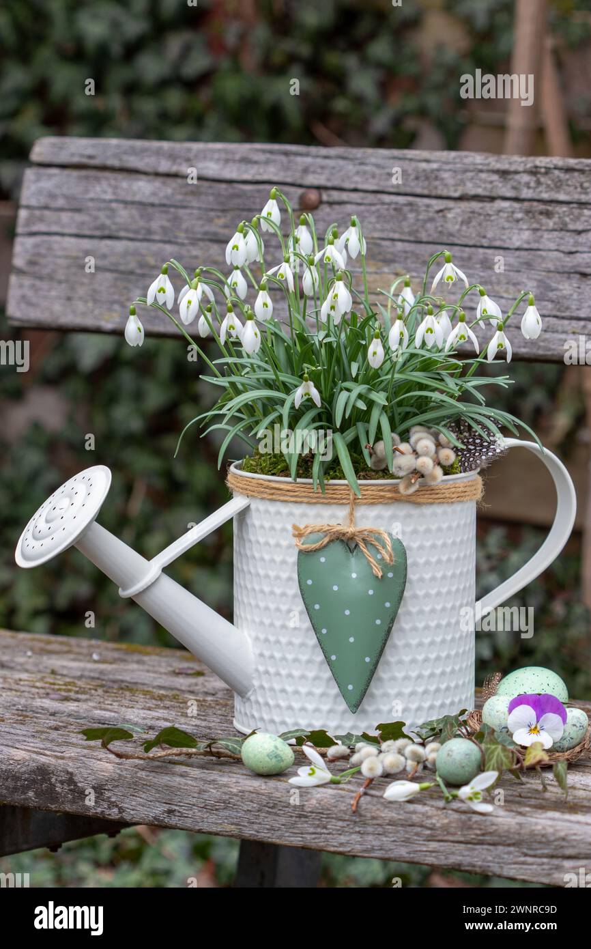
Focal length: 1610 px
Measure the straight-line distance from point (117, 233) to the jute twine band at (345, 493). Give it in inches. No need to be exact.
The distance from point (117, 233) to the jute twine band at (345, 493) is 15 inches.
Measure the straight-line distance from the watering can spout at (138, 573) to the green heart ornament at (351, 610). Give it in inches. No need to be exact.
The distance from the watering can spout at (138, 573) to the green heart ornament at (351, 610) is 5 inches.
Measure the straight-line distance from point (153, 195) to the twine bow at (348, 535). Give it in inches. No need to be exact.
The distance from point (153, 195) to the twine bow at (348, 535) is 16 inches.
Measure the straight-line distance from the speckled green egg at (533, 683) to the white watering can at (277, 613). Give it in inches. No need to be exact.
The distance from the speckled green egg at (533, 683) to the white watering can at (277, 613) is 6 inches.
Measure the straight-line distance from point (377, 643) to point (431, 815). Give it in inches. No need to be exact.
The distance from point (377, 643) to point (431, 815) is 4 inches.
